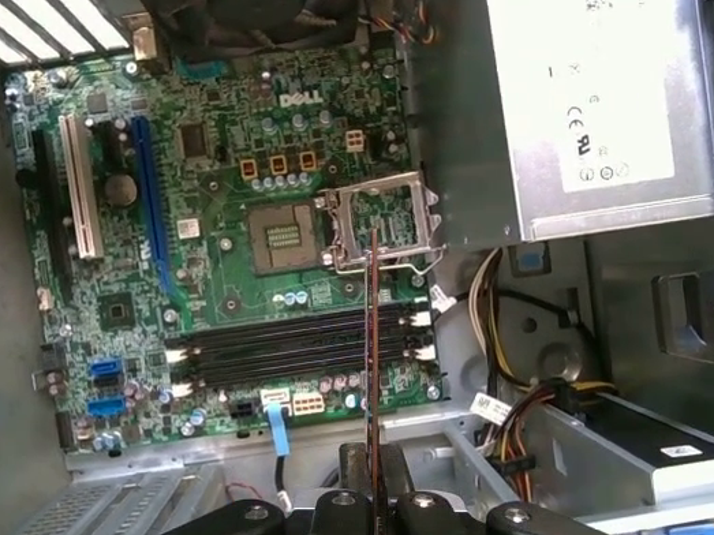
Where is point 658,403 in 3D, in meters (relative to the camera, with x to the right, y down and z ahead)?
(0.158, 0.071, 0.284)

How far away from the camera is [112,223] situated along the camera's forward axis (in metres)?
0.333

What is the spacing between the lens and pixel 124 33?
312 mm

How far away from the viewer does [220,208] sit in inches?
13.25

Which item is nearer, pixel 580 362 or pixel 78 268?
pixel 78 268

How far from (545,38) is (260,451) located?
28.6cm

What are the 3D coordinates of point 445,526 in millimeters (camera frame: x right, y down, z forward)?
(17, 51, 103)

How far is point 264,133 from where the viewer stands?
13.37 inches

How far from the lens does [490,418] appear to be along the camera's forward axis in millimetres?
319

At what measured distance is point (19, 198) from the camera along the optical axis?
33.1cm

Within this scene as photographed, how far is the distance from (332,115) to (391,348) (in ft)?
0.492

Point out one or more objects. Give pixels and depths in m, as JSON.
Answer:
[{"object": "motherboard", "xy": [223, 168], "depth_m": 0.337}, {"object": "printed label", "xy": [600, 126], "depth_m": 0.205}, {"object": "power supply", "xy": [462, 126], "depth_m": 0.258}]

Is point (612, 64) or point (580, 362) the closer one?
point (612, 64)

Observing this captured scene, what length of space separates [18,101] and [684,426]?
0.408 meters

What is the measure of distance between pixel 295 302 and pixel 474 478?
147 millimetres

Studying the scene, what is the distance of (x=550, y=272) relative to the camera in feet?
1.180

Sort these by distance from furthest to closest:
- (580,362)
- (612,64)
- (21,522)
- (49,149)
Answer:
(580,362), (49,149), (21,522), (612,64)

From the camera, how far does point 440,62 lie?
0.281 metres
